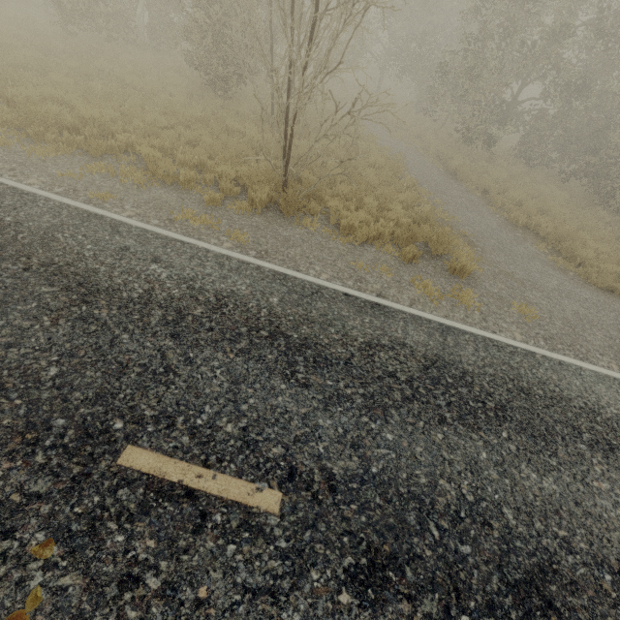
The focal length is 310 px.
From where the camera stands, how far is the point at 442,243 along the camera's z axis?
299 inches

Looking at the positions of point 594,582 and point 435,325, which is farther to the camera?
point 435,325

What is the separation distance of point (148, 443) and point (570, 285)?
34.8 ft

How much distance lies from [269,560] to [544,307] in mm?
7740

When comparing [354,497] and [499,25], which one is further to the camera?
[499,25]

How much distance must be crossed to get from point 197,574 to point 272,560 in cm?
58

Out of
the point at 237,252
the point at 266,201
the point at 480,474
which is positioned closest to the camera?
the point at 480,474

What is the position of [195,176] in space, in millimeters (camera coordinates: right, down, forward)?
(-2709, -3144, 7316)

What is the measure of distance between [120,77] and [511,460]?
672 inches

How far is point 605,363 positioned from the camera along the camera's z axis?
20.0 feet

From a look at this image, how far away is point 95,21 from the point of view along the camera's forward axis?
1486 cm

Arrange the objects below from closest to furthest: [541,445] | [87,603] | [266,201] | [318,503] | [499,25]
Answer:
[87,603] < [318,503] < [541,445] < [266,201] < [499,25]

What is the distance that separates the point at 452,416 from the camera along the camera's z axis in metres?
4.02

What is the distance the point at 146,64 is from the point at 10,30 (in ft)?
16.6

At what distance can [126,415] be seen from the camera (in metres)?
3.07

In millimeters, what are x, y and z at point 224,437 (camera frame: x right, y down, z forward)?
(-868, 1290, 3139)

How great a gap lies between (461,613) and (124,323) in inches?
176

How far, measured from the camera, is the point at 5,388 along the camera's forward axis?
118 inches

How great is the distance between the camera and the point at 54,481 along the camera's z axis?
101 inches

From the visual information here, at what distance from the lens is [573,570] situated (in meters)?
3.00

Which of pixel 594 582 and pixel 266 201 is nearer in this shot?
pixel 594 582

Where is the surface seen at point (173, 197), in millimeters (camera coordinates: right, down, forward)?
(-3029, -2511, 6898)

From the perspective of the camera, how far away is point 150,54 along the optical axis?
603 inches
